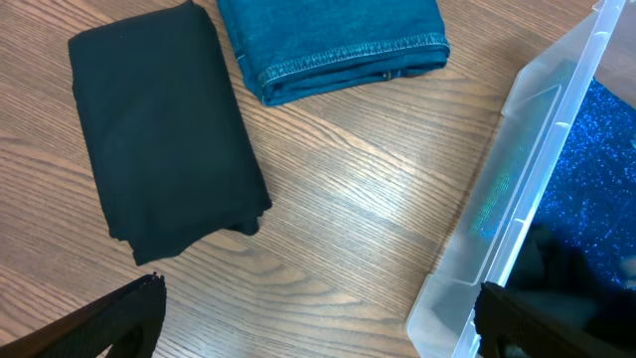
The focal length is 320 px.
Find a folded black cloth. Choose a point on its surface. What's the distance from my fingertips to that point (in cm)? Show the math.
Where the fingertips would meet: pixel (316, 294), depth ≈ 9.5 cm
Folded black cloth: pixel (164, 149), depth ≈ 30.2 cm
Forward = object depth - fingertip depth = 30.2 - 9.5 = 20.7 cm
Right of the fingertips ≈ -14.5 cm
Down from the fingertips ≈ -6.2 cm
Straight-line distance = √(forward² + right² + down²) = √(20.7² + (-14.5)² + (-6.2)²) = 26.0 cm
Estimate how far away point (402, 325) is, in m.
0.35
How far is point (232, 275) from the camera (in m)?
0.34
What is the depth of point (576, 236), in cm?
33.7
